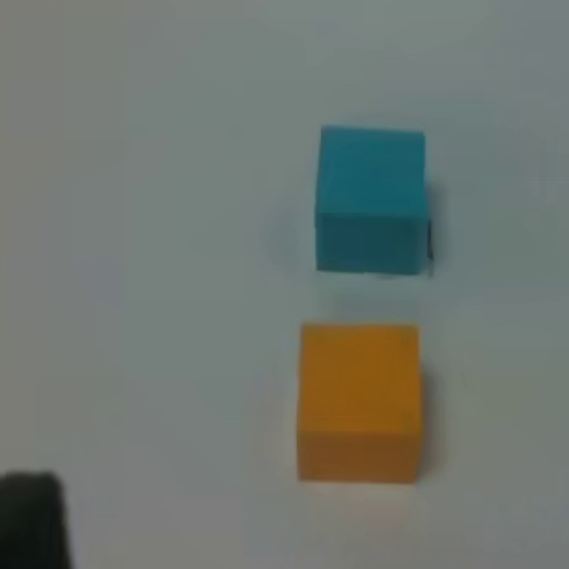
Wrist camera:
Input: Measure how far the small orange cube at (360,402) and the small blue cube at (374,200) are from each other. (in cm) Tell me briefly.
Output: Straight line: 8.3 centimetres.
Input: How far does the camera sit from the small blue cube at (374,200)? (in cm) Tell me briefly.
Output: The depth is 41.7 centimetres.
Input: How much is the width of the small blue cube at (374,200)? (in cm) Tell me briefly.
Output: Around 4.2 centimetres across.
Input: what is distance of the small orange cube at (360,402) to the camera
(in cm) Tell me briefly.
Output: Estimated at 36.8 centimetres.
